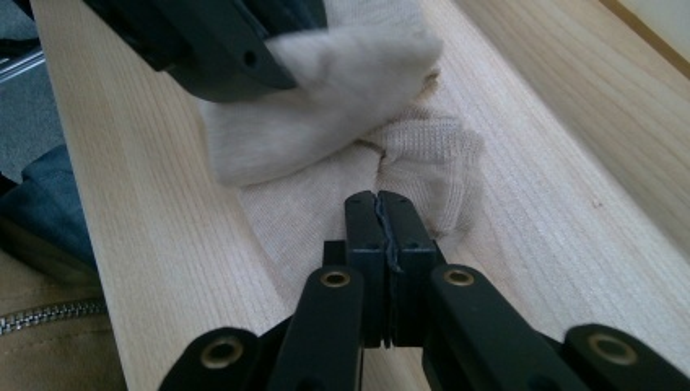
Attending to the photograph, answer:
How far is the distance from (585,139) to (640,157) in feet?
0.056

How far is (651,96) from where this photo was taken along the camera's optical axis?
4.71 inches

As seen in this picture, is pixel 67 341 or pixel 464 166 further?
pixel 67 341

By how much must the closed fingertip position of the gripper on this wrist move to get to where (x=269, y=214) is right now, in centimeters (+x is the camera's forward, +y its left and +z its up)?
(0.7, 3.4, 0.0)

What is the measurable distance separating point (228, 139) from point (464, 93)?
8.5 cm

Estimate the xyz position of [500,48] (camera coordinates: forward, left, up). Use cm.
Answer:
(13.3, -5.9, 5.6)

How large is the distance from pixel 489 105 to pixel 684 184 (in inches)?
2.51

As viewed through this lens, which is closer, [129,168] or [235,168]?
[235,168]

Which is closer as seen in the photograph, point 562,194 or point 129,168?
point 562,194

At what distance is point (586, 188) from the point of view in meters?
0.113

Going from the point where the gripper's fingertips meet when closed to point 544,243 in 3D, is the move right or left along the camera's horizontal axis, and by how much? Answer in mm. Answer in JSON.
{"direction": "right", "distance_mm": 53}

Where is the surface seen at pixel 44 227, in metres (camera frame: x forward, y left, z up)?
(0.228, 0.194, -0.021)

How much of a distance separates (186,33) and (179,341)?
0.096 m

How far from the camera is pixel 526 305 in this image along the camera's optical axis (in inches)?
4.12

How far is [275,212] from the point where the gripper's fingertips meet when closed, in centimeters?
3.1

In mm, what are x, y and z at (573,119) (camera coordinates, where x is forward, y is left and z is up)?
(121, -79, 26)

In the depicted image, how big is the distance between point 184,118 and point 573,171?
0.144m

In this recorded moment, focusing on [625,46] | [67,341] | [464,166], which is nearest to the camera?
[464,166]

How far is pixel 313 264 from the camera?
10.5cm

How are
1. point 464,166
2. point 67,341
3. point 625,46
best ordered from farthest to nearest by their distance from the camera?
1. point 67,341
2. point 625,46
3. point 464,166

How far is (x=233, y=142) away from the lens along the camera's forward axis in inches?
4.19

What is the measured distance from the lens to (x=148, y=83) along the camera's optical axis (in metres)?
0.151

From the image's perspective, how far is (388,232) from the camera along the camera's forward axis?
7.2 centimetres

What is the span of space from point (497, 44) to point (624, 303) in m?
0.097

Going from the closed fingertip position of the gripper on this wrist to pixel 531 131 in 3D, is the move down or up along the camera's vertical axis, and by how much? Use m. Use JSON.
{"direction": "up", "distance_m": 0.029}

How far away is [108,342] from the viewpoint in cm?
15.6

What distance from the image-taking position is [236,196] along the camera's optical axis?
128 millimetres
